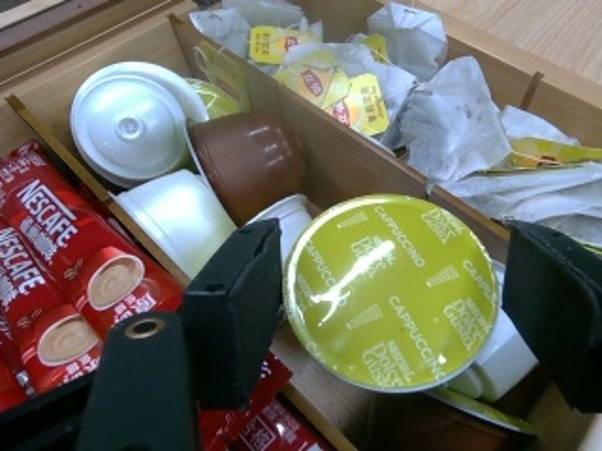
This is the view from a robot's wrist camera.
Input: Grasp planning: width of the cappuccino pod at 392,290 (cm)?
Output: 4.6
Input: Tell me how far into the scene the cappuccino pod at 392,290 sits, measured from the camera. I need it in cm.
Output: 8.9
